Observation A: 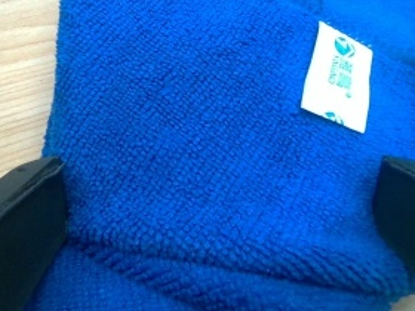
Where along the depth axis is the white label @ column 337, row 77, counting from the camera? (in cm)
12
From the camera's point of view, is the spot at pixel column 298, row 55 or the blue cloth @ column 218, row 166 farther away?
spot at pixel column 298, row 55
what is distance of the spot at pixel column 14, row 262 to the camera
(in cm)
6
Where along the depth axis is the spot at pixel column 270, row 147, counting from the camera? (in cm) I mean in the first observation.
10
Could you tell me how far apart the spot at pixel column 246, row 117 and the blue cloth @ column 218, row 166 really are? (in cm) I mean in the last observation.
2
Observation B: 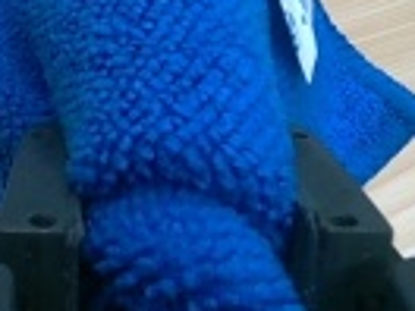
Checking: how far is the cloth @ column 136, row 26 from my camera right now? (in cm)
9
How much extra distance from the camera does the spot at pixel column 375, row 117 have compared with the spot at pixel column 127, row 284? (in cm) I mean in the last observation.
8
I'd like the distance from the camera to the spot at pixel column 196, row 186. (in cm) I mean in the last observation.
8
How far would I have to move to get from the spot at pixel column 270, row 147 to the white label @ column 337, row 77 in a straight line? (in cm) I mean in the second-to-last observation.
4
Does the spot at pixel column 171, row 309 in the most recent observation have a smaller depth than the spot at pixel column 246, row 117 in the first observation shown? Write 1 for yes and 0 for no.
1
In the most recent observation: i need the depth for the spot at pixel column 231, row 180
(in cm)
8
